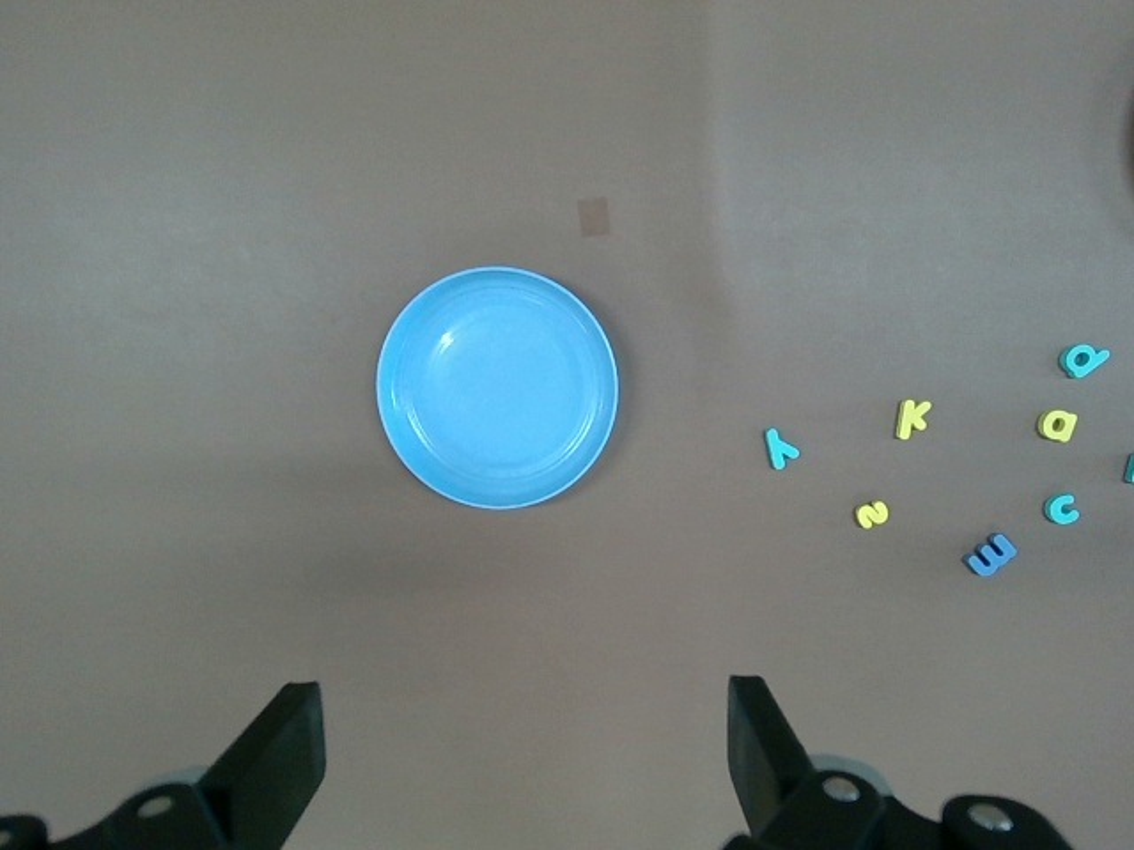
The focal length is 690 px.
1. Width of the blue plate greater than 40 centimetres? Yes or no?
No
